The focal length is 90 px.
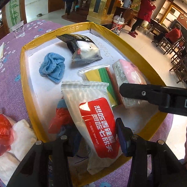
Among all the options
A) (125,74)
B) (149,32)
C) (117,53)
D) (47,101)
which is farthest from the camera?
(149,32)

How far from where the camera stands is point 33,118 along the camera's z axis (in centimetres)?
10.0

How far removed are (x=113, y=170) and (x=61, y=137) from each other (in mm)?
75

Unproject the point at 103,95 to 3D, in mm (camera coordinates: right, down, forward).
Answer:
(13, 3, 119)

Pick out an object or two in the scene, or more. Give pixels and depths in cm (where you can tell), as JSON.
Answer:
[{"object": "wipes pack", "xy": [99, 126], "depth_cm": 9.2}, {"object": "yellow-rimmed tray", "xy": [22, 60]}, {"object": "purple worktop", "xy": [2, 80]}]

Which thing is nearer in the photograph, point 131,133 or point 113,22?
point 131,133

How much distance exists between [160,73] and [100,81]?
1.95 m

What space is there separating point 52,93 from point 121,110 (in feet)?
0.42

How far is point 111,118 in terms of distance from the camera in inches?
4.06

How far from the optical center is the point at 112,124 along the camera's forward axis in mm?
99

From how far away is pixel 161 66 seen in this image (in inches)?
62.36

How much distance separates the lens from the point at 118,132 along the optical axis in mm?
91

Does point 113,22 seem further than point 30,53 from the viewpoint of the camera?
Yes

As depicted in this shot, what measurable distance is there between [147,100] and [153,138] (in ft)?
0.37

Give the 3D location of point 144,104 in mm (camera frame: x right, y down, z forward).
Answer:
(105, 22, 159)

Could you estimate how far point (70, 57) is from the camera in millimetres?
193

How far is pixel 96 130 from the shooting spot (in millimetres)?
89

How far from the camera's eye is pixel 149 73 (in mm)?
164
